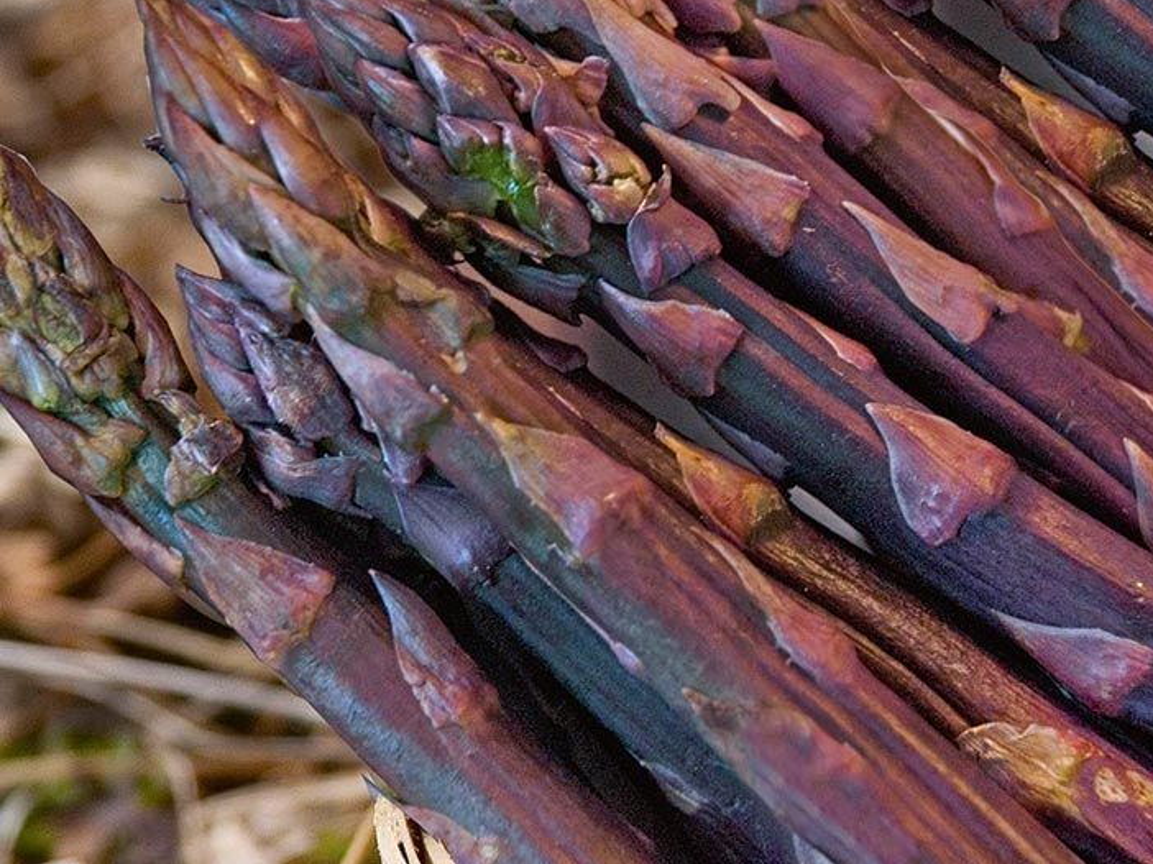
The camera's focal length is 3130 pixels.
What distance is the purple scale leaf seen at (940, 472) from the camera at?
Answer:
11.2 in.
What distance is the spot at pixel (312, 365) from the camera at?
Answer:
11.3 in.
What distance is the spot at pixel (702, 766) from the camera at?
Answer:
11.1 in.
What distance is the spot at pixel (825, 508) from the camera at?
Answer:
11.7 in.
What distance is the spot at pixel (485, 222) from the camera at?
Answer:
11.5 in.
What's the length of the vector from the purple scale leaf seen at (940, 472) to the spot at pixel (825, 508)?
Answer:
Approximately 0.7 in.
